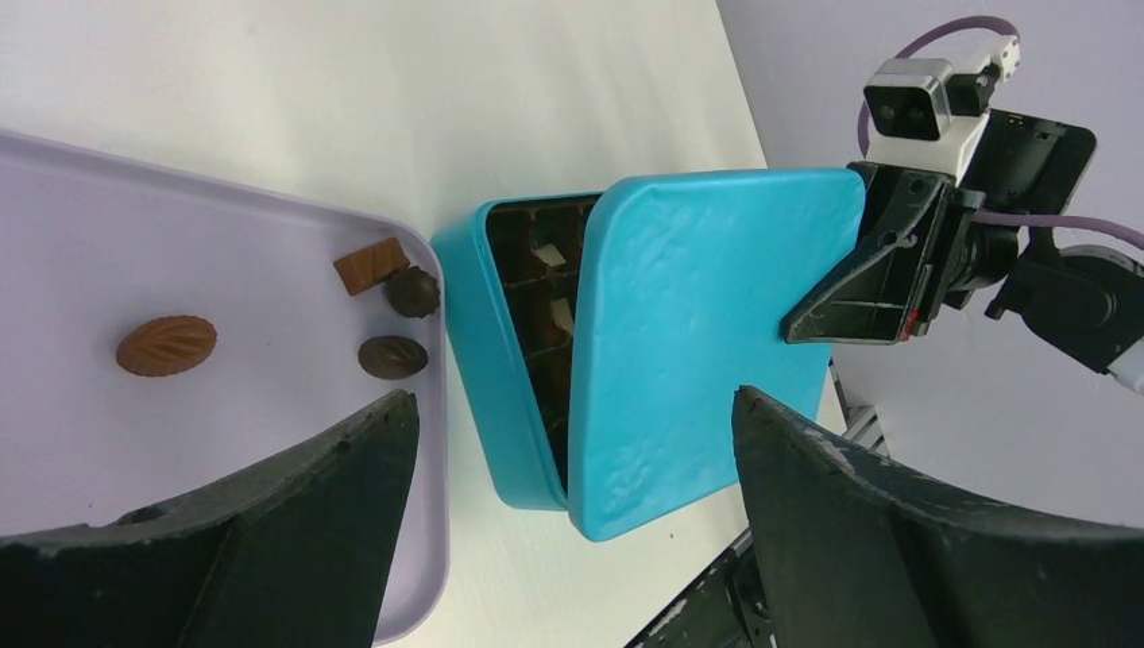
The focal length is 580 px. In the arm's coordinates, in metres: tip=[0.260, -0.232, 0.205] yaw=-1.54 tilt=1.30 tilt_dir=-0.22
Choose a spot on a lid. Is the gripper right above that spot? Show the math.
Lid: at (712, 246)
Spot straight below the gripper: (315, 457)
Error right in the picture ≈ 0.107 m
Error up in the picture ≈ 0.087 m
Picture right, in the arm's axes = (cos(yaw), sin(yaw)) = (cos(-1.54), sin(-1.54)) = (0.031, -1.000)
Picture up, in the arm's axes = (-sin(yaw), cos(yaw)) = (1.000, 0.031)
Move = error right × picture right + error up × picture up = 0.107 × (0.031, -1.000) + 0.087 × (1.000, 0.031) = (0.090, -0.104) m
New position = tip + move = (0.260, -0.232) + (0.090, -0.104) = (0.350, -0.336) m
Length of the move = √(0.090² + (-0.104)²) = 0.138 m
Lined up (within 0.02 m)? 0.138 ≥ 0.02, so no
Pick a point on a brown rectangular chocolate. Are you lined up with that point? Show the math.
Brown rectangular chocolate: at (367, 266)
Spot straight below the gripper: (315, 457)
Error right in the picture ≈ 0.009 m
Error up in the picture ≈ 0.100 m
Picture right, in the arm's axes = (cos(yaw), sin(yaw)) = (cos(-1.54), sin(-1.54)) = (0.031, -1.000)
Picture up, in the arm's axes = (-sin(yaw), cos(yaw)) = (1.000, 0.031)
Move = error right × picture right + error up × picture up = 0.009 × (0.031, -1.000) + 0.100 × (1.000, 0.031) = (0.100, -0.006) m
New position = tip + move = (0.260, -0.232) + (0.100, -0.006) = (0.360, -0.238) m
Length of the move = √(0.100² + (-0.006)²) = 0.100 m
Lined up (within 0.02 m)? 0.100 ≥ 0.02, so no
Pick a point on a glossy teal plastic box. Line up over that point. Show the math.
Glossy teal plastic box: at (621, 293)
Spot straight below the gripper: (315, 457)
Error right in the picture ≈ 0.066 m
Error up in the picture ≈ 0.059 m
Picture right, in the arm's axes = (cos(yaw), sin(yaw)) = (cos(-1.54), sin(-1.54)) = (0.031, -1.000)
Picture up, in the arm's axes = (-sin(yaw), cos(yaw)) = (1.000, 0.031)
Move = error right × picture right + error up × picture up = 0.066 × (0.031, -1.000) + 0.059 × (1.000, 0.031) = (0.061, -0.064) m
New position = tip + move = (0.260, -0.232) + (0.061, -0.064) = (0.321, -0.296) m
Length of the move = √(0.061² + (-0.064)²) = 0.088 m
Lined up before the move (within 0.02 m)? 0.088 ≥ 0.02, so no
